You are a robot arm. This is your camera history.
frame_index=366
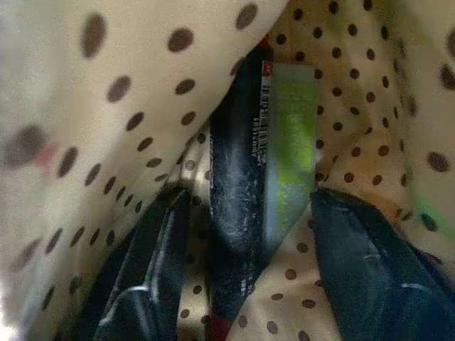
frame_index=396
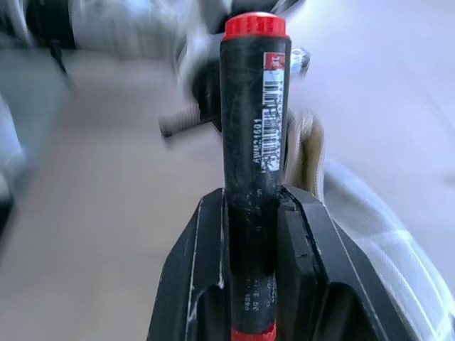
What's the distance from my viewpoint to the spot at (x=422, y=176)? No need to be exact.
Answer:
The spot at (x=422, y=176) sits about 0.22 m away.
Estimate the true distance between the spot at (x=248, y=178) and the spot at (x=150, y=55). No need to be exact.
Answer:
About 0.22 m, straight-line.
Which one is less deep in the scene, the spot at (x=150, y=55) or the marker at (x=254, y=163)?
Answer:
The marker at (x=254, y=163), it seems.
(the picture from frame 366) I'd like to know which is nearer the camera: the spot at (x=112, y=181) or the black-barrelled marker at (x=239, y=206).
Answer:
Should be the spot at (x=112, y=181).
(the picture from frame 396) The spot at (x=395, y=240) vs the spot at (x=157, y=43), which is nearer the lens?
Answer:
That would be the spot at (x=395, y=240).
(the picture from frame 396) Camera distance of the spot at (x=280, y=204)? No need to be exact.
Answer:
About 0.08 m.
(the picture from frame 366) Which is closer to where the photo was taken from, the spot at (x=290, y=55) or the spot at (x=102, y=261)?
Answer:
The spot at (x=102, y=261) sits closer.
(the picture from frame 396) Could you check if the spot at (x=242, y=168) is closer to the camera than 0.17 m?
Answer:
Yes
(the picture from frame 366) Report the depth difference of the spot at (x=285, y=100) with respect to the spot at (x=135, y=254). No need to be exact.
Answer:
Estimated 0.03 m.
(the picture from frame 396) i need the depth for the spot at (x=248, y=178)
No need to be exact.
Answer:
Roughly 0.08 m from the viewpoint.
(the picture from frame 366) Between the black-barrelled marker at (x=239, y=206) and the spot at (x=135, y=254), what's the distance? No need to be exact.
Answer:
Roughly 0.04 m.
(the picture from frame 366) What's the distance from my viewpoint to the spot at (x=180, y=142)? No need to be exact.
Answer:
About 0.08 m.
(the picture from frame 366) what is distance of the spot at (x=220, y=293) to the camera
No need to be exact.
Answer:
Its depth is about 0.10 m.
